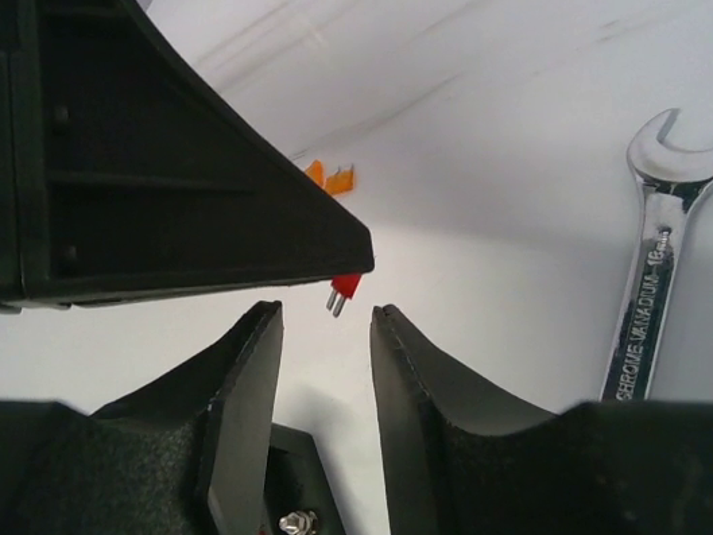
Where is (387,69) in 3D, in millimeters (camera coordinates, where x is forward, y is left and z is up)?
(313, -18, 118)

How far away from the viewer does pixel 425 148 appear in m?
0.269

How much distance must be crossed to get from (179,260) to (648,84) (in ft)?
0.641

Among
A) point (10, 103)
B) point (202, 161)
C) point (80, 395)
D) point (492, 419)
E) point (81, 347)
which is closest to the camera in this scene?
point (492, 419)

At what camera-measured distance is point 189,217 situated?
11.8cm

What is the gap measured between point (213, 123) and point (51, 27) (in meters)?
0.038

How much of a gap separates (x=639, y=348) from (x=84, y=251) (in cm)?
16.5

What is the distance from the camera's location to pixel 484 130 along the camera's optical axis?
0.824 feet

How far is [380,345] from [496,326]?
0.104 metres

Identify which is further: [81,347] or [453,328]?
[81,347]

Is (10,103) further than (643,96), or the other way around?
(643,96)

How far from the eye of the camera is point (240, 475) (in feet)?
0.272

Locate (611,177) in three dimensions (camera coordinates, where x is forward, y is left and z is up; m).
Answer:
(0.205, -0.098, 0.035)

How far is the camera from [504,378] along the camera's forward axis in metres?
0.199

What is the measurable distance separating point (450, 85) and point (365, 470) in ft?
0.633

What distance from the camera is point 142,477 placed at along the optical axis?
48mm

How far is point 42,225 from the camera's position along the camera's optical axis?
0.095 m

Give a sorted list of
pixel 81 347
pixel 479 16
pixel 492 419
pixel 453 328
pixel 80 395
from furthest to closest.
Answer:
pixel 81 347, pixel 80 395, pixel 479 16, pixel 453 328, pixel 492 419

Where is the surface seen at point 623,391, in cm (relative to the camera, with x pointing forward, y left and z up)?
(17.2, -8.5, -3.9)

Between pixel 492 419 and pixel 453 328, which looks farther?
pixel 453 328

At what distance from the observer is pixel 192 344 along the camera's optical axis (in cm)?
32.1

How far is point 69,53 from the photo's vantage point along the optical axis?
0.108m

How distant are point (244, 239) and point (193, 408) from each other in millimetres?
56
